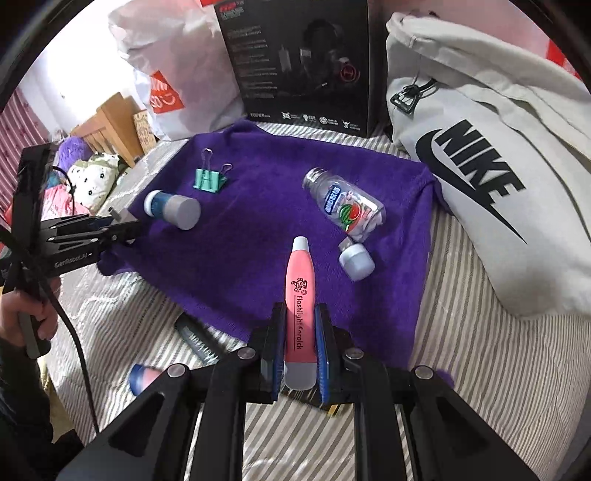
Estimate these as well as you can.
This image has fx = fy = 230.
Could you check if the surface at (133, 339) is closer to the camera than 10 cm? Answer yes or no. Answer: No
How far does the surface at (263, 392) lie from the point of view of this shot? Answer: Roughly 6.0 cm
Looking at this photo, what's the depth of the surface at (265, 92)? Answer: Roughly 28.1 cm
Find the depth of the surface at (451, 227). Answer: Roughly 19.9 cm
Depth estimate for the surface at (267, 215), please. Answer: Roughly 22.9 cm
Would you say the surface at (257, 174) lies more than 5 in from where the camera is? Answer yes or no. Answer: Yes
